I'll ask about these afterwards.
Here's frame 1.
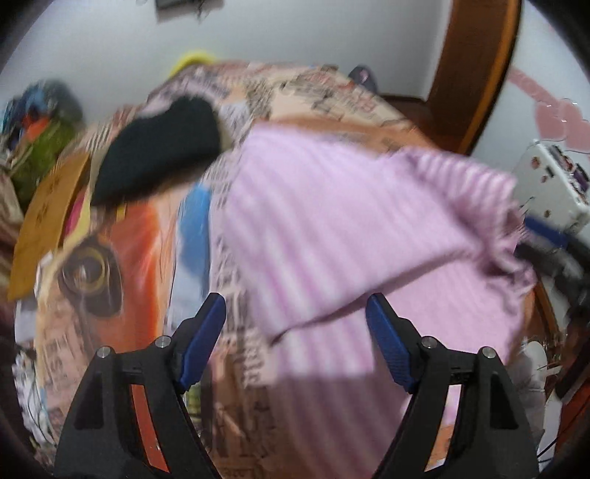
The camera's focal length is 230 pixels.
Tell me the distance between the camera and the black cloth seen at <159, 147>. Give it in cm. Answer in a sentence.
That's 30.1 centimeters.
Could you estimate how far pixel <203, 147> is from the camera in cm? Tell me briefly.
Roughly 30.6 centimeters from the viewpoint.
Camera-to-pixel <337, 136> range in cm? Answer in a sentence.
The depth is 36.5 centimeters.
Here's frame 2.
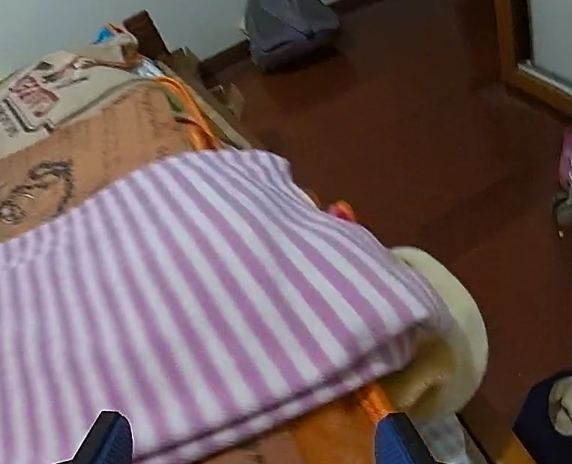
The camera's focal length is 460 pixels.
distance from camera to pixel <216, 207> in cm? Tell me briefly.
Depth: 26.4 centimeters.
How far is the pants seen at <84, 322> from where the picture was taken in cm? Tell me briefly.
Roughly 21.3 centimeters from the viewpoint.
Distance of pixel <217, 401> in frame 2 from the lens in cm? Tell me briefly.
Roughly 17.2 centimeters from the viewpoint.
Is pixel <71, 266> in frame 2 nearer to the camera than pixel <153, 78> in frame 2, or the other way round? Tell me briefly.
Going with pixel <71, 266> in frame 2.
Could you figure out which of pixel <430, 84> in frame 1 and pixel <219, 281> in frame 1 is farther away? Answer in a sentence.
That's pixel <430, 84> in frame 1.
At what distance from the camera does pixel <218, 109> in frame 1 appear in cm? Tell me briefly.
49.2 centimeters or so.
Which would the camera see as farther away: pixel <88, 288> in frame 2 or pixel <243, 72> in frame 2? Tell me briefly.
Probably pixel <243, 72> in frame 2.
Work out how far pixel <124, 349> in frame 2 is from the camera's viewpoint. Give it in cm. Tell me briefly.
19.7 centimeters.
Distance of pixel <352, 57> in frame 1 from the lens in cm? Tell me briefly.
Depth: 135.3 centimeters.
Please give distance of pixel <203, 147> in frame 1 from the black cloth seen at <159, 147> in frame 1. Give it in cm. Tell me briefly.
Straight line: 8.3 centimeters.
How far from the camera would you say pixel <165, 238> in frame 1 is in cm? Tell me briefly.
Maybe 25.3 centimeters.
